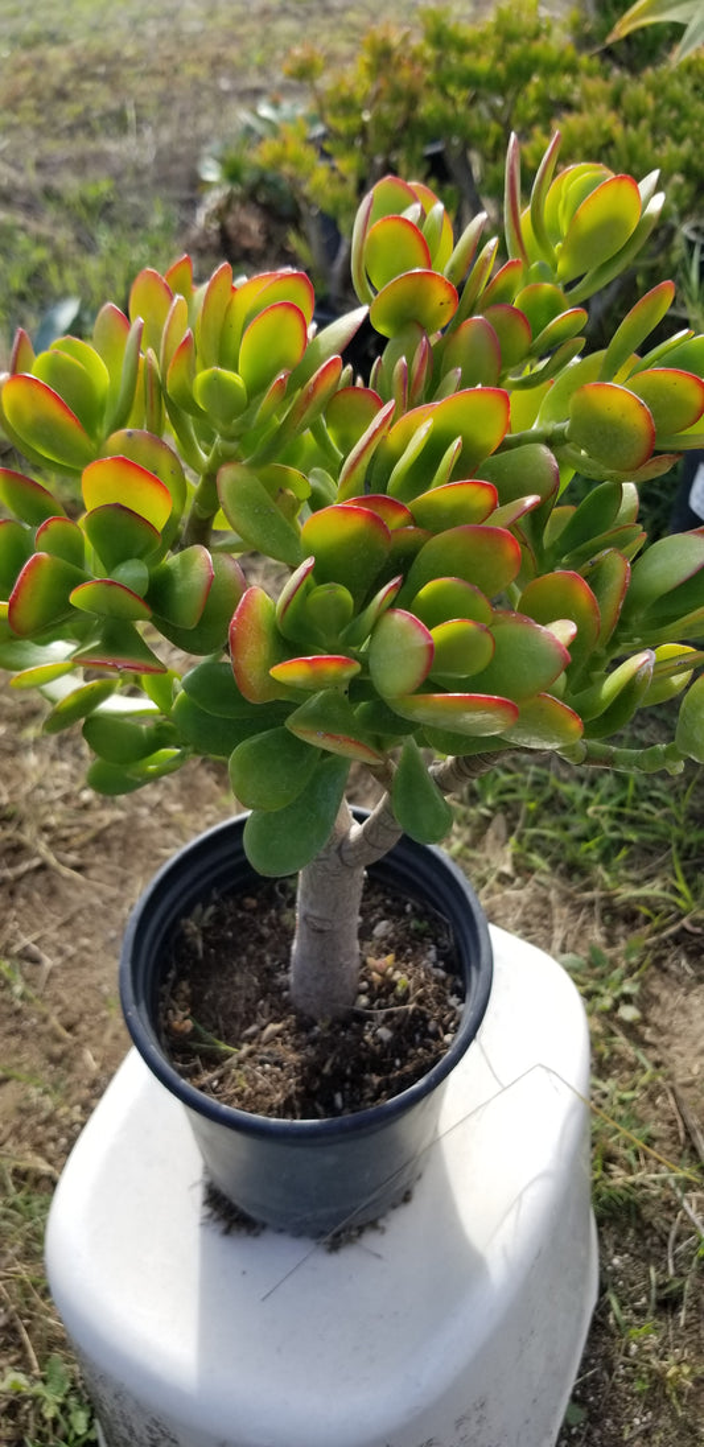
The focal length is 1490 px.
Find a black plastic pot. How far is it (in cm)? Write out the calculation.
Position in the image: (303, 1149)
Opposite edges: (239, 816), (349, 1224)
Size in the image = √((349 - 239)² + (1224 - 816)²) = 423 px
True size ≈ 20.2 cm
Depth = focal length · true size / size in the image = 1490 · 20.2 / 423 = 71.2 cm
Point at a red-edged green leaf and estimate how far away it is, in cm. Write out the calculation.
Position in the image: (542, 202)
Opposite edges: (534, 256), (555, 132)
Size in the image = √((555 - 534)² + (256 - 132)²) = 126 px
True size ≈ 4.6 cm
Depth = focal length · true size / size in the image = 1490 · 4.6 / 126 = 54.4 cm
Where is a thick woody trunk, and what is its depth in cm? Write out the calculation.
Position in the image: (334, 915)
Opposite edges: (309, 1013), (385, 796)
Size in the image = √((385 - 309)² + (1013 - 796)²) = 230 px
True size ≈ 10.5 cm
Depth = focal length · true size / size in the image = 1490 · 10.5 / 230 = 68.0 cm
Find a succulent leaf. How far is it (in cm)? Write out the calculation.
Position in the image: (297, 824)
Opposite edges: (255, 869), (348, 759)
Size in the image = √((348 - 255)² + (869 - 759)²) = 144 px
True size ≈ 5.0 cm
Depth = focal length · true size / size in the image = 1490 · 5.0 / 144 = 51.7 cm
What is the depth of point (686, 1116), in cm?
95.9
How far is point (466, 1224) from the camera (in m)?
0.732
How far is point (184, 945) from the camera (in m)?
0.768
